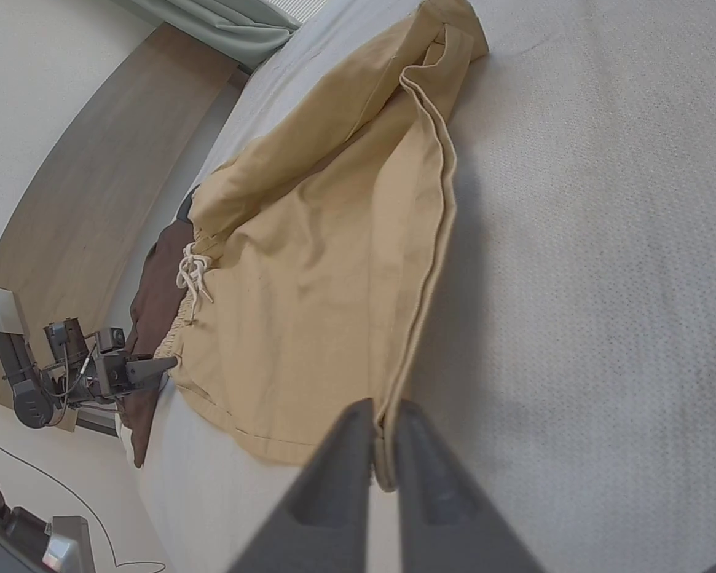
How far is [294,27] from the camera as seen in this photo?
96.6cm

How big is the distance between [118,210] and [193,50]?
0.732 m

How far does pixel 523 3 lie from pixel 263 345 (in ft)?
1.048

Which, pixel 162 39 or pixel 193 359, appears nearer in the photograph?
pixel 193 359

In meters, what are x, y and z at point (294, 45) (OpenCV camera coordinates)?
(-0.208, -0.720, 0.788)

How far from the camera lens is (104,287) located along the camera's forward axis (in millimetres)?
804

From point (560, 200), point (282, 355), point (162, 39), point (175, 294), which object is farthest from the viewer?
point (162, 39)

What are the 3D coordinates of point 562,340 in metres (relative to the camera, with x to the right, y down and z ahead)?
(0.070, 0.021, 0.098)

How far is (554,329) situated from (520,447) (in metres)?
0.042

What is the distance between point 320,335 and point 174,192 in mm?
1025

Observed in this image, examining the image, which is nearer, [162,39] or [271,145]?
[271,145]

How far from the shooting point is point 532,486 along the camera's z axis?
0.088 meters

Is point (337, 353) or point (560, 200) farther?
point (337, 353)

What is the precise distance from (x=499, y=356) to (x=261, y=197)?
25.8 centimetres

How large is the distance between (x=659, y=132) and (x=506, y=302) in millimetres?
94

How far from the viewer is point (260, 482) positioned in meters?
0.193

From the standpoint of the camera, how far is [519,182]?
0.129 meters

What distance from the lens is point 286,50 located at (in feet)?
2.745

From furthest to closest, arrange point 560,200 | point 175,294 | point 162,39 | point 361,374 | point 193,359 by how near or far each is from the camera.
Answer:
point 162,39 > point 175,294 > point 193,359 > point 361,374 > point 560,200

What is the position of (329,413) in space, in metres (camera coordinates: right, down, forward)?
(-0.016, 0.069, 0.169)

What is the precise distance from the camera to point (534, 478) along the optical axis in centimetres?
8.9

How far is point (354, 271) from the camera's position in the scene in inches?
7.70

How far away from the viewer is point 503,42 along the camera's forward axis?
0.161m
